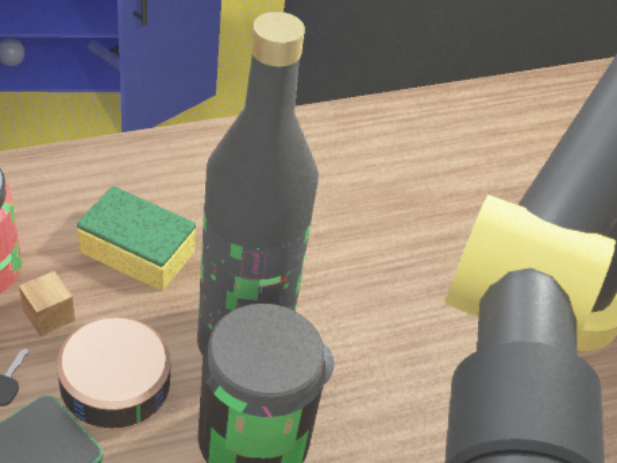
(1) How far off is the key seen at (x=3, y=385) from whoever took this picture?
[A] 145.1 cm [B] 37.1 cm [C] 287.0 cm [D] 73.3 cm
Solution: [D]
(2) Is the sponge seen at (x=137, y=236) in front of pixel (x=228, y=161), as seen from the camera?
[A] Yes [B] No
Solution: [B]
(3) How far from the key seen at (x=3, y=385) is pixel (x=228, y=161)?
[A] 13.9 cm [B] 26.4 cm
Solution: [B]
(4) How much further away from here is pixel (x=412, y=235) than pixel (x=131, y=321)?
[A] 25.5 cm [B] 15.0 cm
Solution: [B]
(5) What's the range from the camera to pixel (x=107, y=350)?
[A] 219.8 cm [B] 72.9 cm [C] 152.2 cm [D] 105.4 cm
Solution: [B]
(6) Of pixel (x=95, y=261) and the can seen at (x=114, y=373), which lies nearer to the camera?
[A] pixel (x=95, y=261) [B] the can seen at (x=114, y=373)
Solution: [B]
(7) Find the distance between pixel (x=293, y=375) and the camera.
[A] 29.4 cm [B] 13.7 cm [C] 63.2 cm
Solution: [C]
